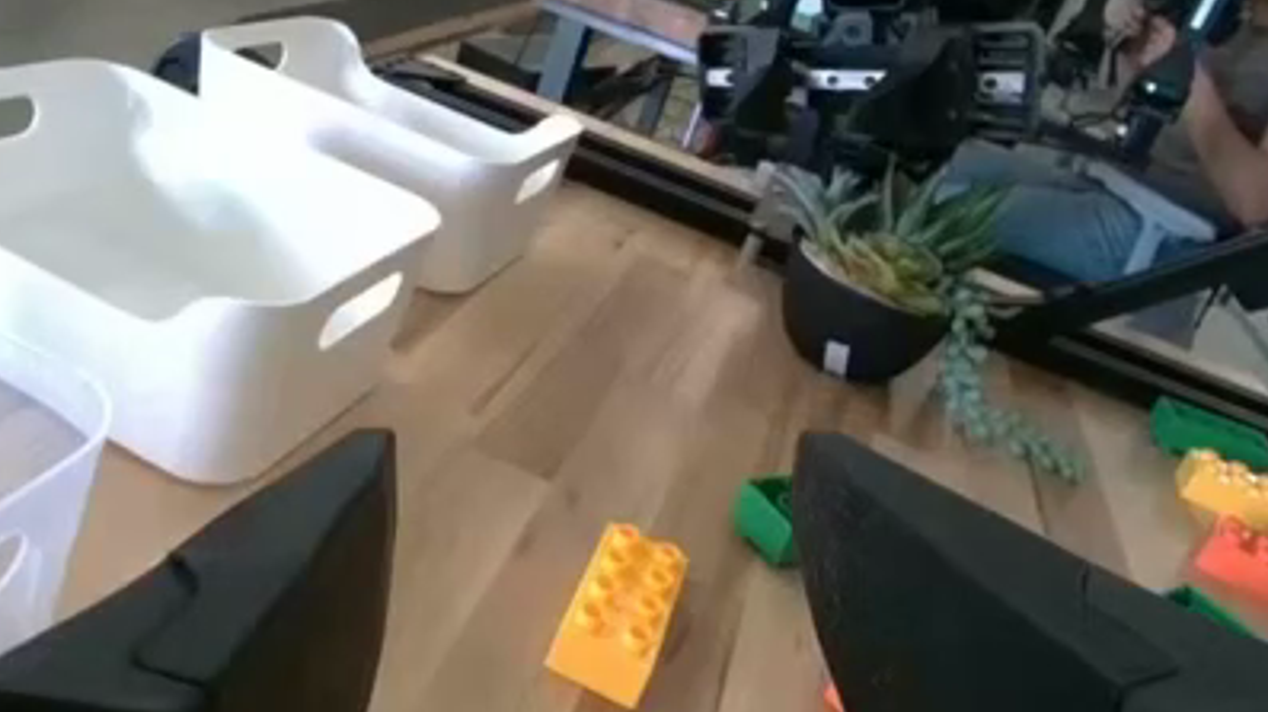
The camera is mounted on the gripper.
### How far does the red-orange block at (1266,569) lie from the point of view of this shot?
50.2 cm

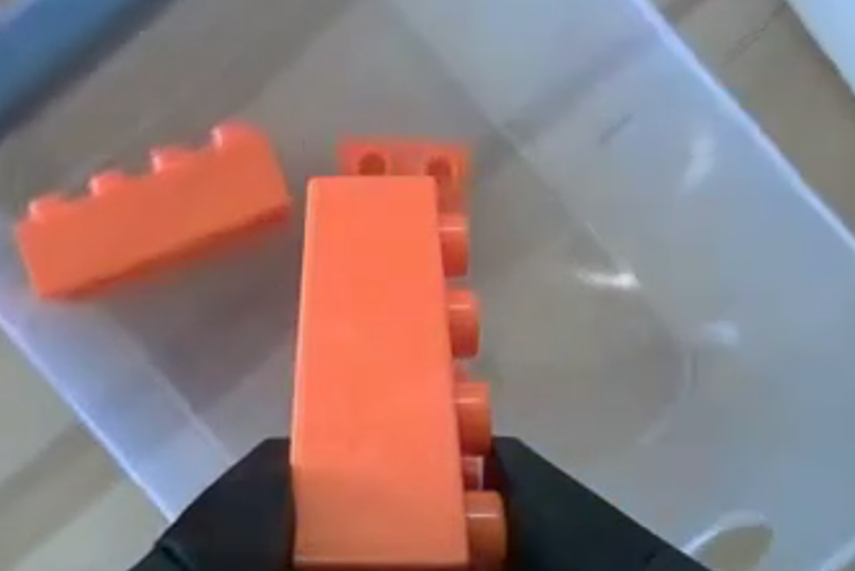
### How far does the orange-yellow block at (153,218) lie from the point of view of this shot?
19.4 cm

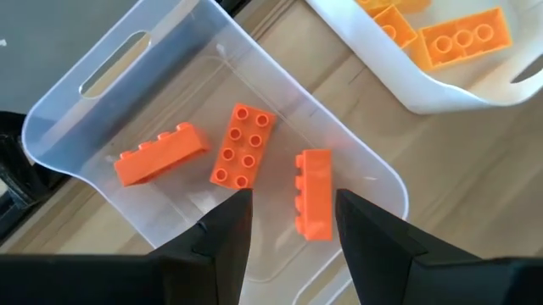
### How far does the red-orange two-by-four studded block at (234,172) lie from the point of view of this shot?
20.4 cm

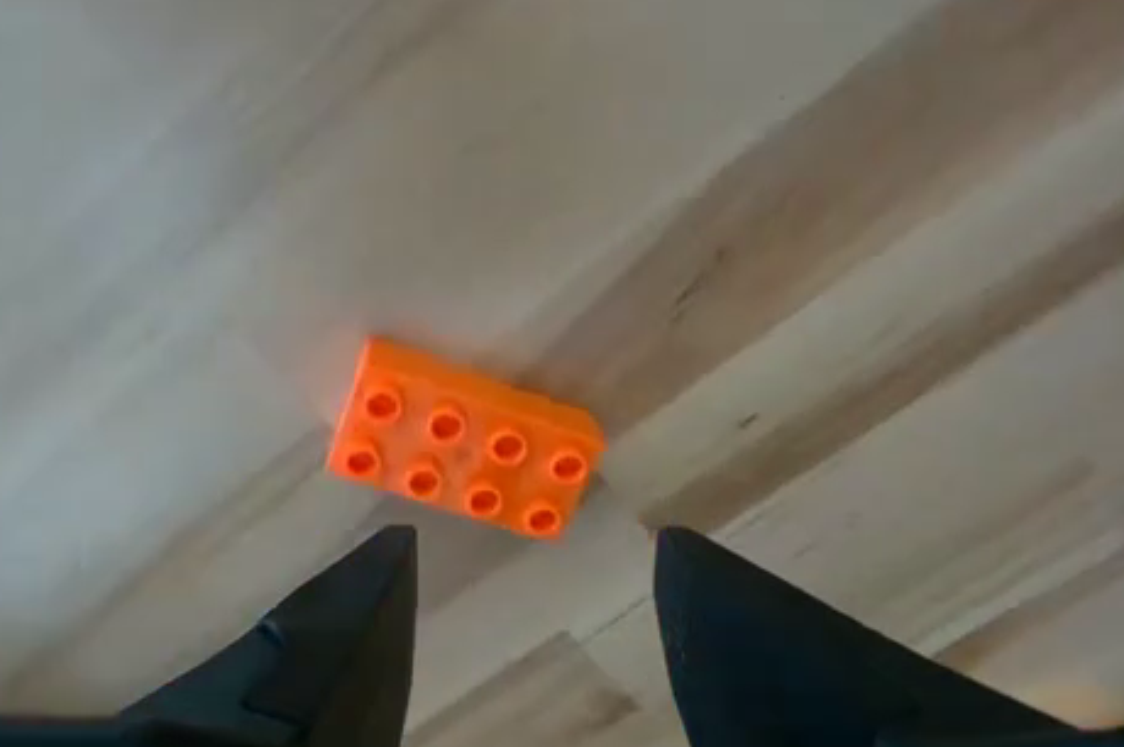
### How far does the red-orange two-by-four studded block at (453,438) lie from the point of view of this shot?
18.8 cm

